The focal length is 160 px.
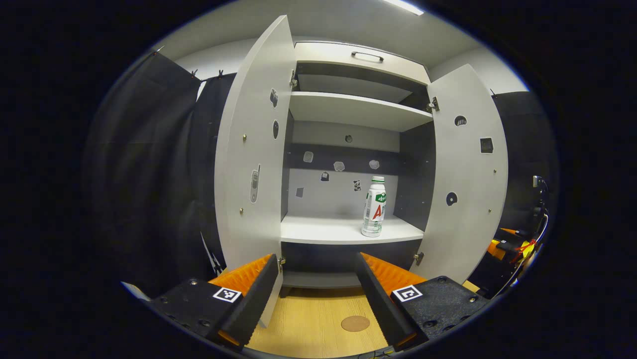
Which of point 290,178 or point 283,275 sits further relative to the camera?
point 290,178

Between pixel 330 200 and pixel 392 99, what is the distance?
60.3 centimetres

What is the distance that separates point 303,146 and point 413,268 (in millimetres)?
694

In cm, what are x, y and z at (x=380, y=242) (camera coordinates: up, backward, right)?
(-19.8, -40.9, 18.4)

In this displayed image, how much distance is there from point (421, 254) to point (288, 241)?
16.83 inches

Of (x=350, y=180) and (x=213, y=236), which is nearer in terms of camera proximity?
(x=350, y=180)

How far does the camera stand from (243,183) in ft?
0.594

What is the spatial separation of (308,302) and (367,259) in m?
0.494

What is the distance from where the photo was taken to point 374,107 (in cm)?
42.7

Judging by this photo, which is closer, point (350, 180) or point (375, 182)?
point (375, 182)

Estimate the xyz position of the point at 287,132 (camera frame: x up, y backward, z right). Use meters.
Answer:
(0.196, -0.522, -0.104)

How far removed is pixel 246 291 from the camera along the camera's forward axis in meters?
0.074

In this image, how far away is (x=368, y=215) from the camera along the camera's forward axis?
1.439ft

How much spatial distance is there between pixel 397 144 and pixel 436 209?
41.8cm

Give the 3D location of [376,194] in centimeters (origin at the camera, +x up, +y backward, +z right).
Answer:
(-3.9, -42.2, 16.4)

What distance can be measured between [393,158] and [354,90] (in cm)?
38.8

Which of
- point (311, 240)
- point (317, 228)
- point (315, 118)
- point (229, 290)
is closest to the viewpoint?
point (229, 290)

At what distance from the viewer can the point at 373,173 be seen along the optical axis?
2.215 feet

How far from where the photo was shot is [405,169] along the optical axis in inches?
23.86

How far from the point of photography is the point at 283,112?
0.324m

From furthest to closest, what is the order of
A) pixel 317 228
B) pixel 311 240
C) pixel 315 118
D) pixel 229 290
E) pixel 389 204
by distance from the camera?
pixel 389 204
pixel 315 118
pixel 317 228
pixel 311 240
pixel 229 290

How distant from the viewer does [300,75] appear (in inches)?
18.61

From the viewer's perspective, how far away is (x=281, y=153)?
0.353 m
